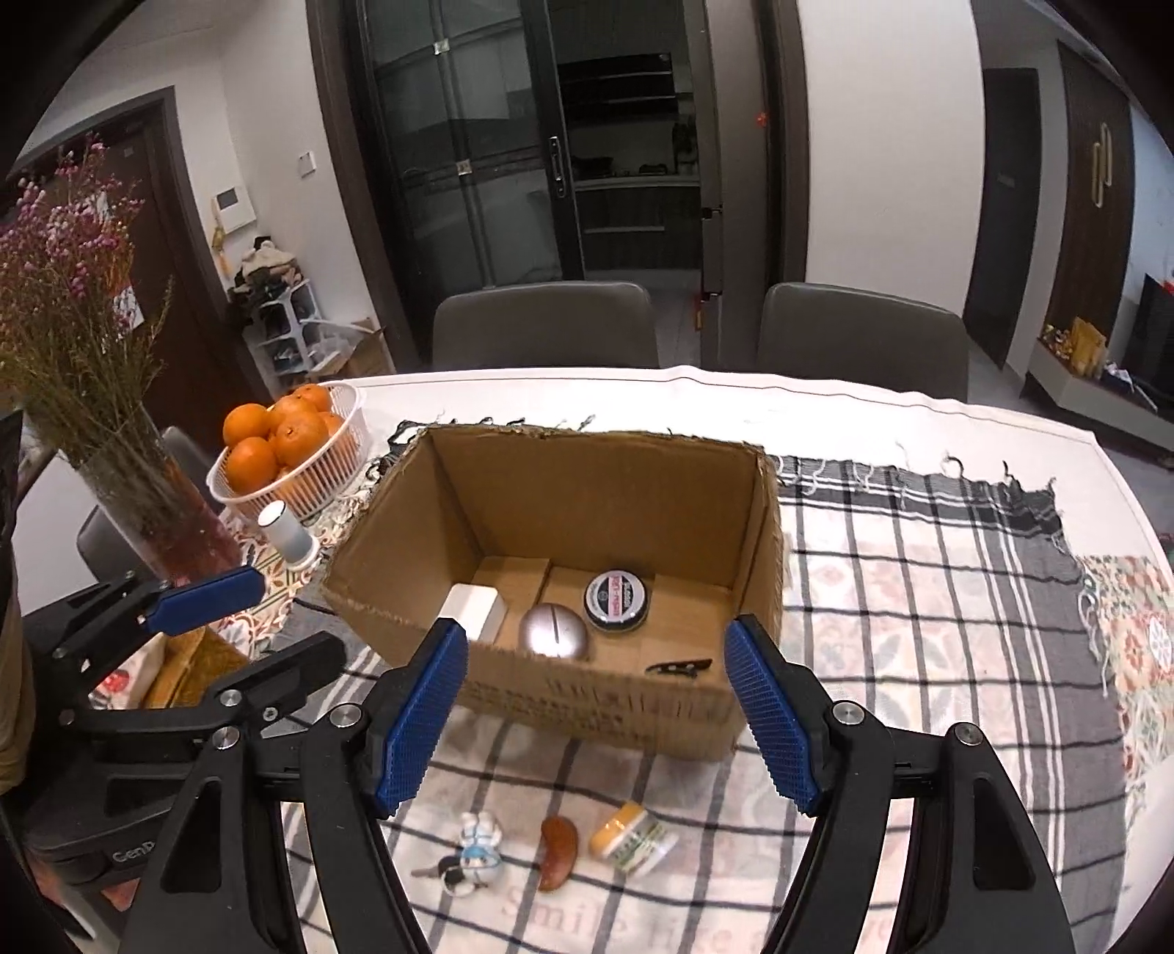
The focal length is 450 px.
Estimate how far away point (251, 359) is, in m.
1.477
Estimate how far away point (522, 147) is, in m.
1.107
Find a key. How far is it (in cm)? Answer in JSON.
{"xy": [474, 856], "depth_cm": 20.9}
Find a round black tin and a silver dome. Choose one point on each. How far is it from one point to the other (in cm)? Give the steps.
Round black tin: pixel (618, 600), depth ≈ 33.3 cm
Silver dome: pixel (555, 633), depth ≈ 31.3 cm
Offset across the image ≈ 5.0 cm
Depth offset = 33.3 − 31.3 = 2.0 cm
Distance = √(offset across the image² + depth offset²) = √(5.0² + 2.0²) = 5.4 cm
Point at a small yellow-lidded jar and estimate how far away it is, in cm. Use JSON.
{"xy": [633, 837], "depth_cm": 20.2}
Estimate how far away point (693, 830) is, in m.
0.229
